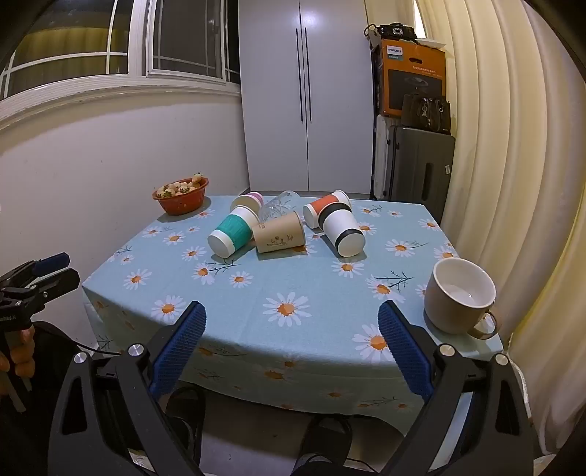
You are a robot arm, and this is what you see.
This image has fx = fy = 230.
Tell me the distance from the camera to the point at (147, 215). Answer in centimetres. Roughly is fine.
86 centimetres.
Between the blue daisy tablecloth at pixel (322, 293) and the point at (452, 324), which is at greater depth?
The blue daisy tablecloth at pixel (322, 293).
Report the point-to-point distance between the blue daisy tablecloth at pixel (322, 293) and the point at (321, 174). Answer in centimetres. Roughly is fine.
155 centimetres.
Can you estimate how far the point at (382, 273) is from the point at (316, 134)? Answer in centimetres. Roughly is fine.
149 centimetres.
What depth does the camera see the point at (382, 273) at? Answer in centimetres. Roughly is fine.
36 centimetres.
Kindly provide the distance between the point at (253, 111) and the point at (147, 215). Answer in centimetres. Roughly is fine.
120 centimetres.
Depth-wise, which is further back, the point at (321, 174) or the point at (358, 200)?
The point at (321, 174).
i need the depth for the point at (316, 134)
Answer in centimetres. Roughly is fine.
156 centimetres.
